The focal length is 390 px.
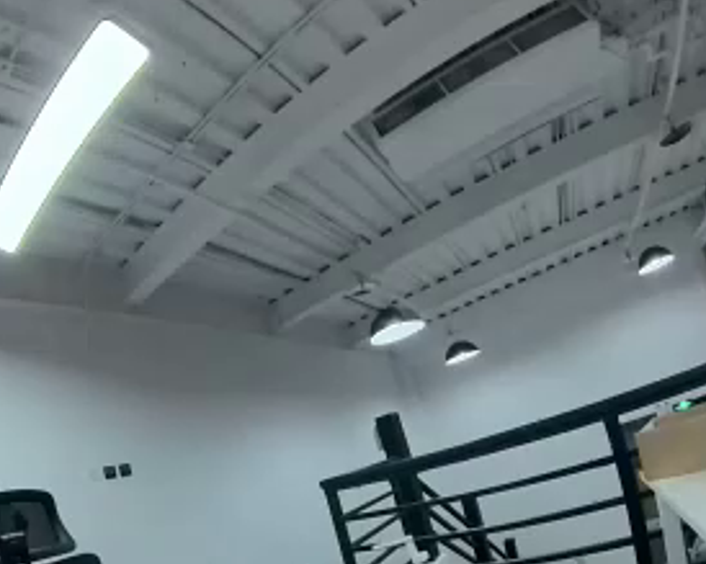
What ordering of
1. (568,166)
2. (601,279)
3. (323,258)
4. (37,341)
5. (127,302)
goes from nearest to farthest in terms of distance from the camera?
(37,341)
(127,302)
(568,166)
(323,258)
(601,279)

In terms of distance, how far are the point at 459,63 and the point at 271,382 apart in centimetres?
327.9

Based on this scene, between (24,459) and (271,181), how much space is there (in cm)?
234.0

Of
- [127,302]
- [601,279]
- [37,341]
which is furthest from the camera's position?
[601,279]

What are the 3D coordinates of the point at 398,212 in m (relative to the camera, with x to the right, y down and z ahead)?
(0.421, -0.652, 3.793)

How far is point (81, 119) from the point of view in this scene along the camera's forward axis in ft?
4.025

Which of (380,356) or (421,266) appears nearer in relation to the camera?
(421,266)

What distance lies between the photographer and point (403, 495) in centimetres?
262.7

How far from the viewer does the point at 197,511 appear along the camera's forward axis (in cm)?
250.7

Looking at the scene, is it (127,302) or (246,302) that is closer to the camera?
(127,302)

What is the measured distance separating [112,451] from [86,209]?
171.0cm

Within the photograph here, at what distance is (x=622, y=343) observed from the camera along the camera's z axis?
225.90 inches

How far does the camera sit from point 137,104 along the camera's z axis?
1903mm

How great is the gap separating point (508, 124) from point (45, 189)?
260.4cm

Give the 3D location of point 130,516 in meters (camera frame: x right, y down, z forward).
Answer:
(-1.526, 1.561, 2.042)

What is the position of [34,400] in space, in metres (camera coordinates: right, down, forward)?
(-2.058, 0.658, 1.922)

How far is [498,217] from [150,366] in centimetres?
390.4

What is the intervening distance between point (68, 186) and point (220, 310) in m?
2.042

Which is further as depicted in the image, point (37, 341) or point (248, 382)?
point (248, 382)

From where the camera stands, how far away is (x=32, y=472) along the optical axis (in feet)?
5.474

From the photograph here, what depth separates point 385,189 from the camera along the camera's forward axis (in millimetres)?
3410

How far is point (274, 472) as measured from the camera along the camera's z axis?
341.5 centimetres

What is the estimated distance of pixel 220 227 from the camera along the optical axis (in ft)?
8.512
